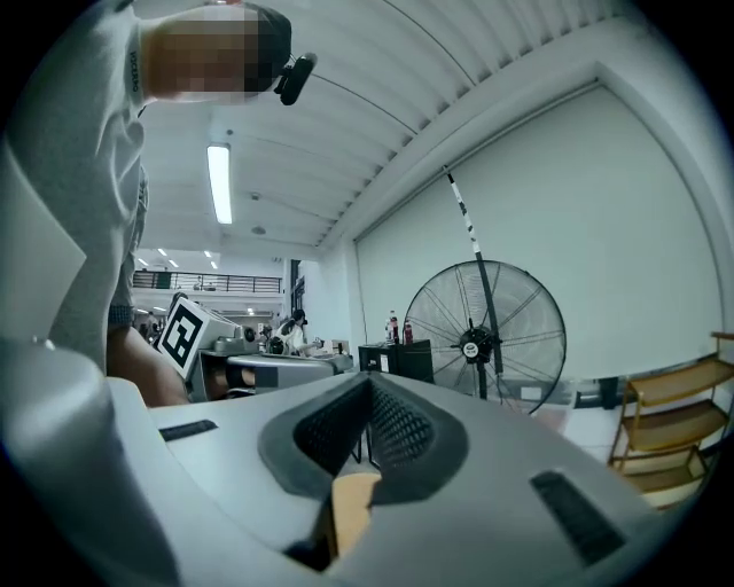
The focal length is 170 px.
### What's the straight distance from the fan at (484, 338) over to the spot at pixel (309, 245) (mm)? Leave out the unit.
3337

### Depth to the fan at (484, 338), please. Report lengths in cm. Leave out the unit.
65.8

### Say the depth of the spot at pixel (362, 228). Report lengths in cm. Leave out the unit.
239.2

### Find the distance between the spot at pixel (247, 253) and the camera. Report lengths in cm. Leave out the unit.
263.1

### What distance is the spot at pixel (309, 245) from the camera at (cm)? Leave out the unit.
331.1

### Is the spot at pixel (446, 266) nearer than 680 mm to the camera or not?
nope

